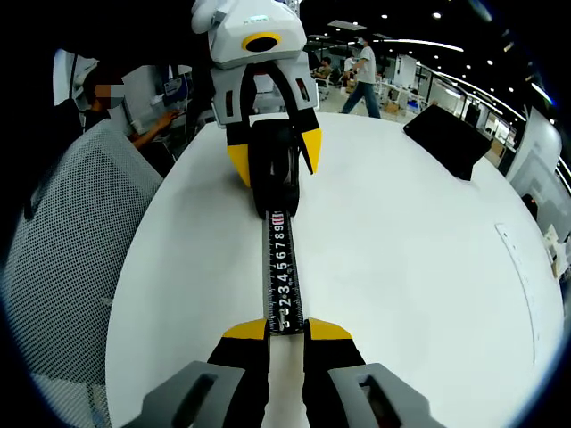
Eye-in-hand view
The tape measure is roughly 2.2 cm across.
